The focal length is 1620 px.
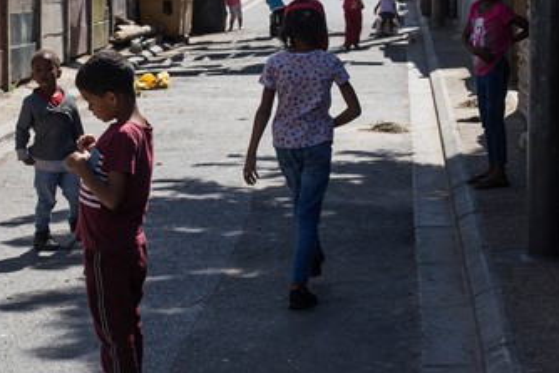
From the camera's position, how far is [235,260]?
10364 millimetres

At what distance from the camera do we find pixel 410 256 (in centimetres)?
1057

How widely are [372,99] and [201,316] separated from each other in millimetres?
10848

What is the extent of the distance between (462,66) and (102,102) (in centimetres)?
1593

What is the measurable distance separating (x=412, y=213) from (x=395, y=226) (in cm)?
53

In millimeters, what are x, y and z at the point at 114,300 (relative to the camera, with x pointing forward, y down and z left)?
(6738, 473, 684)

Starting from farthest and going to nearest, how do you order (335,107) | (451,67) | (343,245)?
(451,67), (335,107), (343,245)

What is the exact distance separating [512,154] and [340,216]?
236cm

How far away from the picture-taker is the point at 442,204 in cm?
1229

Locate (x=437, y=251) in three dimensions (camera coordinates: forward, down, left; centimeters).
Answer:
(1064, 42, -102)

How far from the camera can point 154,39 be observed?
91.2 feet

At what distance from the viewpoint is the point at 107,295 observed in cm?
673

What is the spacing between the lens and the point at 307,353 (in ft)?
26.7

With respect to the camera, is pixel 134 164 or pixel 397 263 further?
pixel 397 263

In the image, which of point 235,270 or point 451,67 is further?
point 451,67

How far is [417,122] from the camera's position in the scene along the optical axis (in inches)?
679

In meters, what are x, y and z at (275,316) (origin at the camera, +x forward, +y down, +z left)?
(8.90, 0.71, 0.03)

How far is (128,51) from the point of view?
85.7 ft

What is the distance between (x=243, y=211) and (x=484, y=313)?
12.3 feet

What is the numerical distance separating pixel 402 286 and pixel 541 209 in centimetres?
92

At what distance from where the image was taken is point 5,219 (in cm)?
1189

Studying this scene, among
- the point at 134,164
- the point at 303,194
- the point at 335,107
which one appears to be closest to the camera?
the point at 134,164

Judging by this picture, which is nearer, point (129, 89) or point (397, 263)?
point (129, 89)
